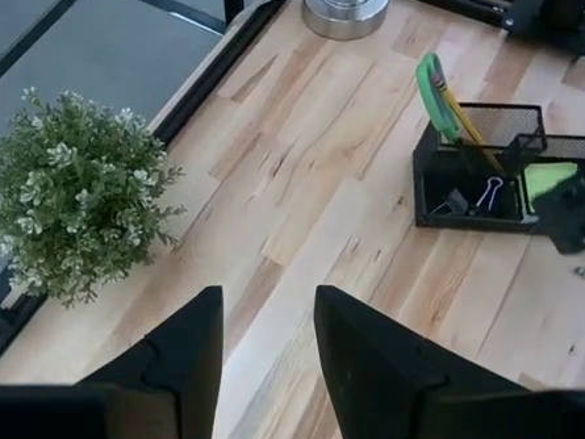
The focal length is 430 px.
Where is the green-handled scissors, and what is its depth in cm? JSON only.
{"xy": [430, 70], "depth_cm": 40.8}
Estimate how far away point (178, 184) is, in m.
0.560
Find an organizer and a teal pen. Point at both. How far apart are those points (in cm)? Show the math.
Organizer: at (454, 171), depth ≈ 48.5 cm
Teal pen: at (581, 272), depth ≈ 46.8 cm
Offset across the image ≈ 17.6 cm
Depth offset = 48.5 - 46.8 = 1.7 cm
Straight-line distance = √(offset across the image² + depth offset²) = √(17.6² + 1.7²) = 17.7 cm
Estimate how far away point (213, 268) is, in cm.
51.1
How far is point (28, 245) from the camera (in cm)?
35.9
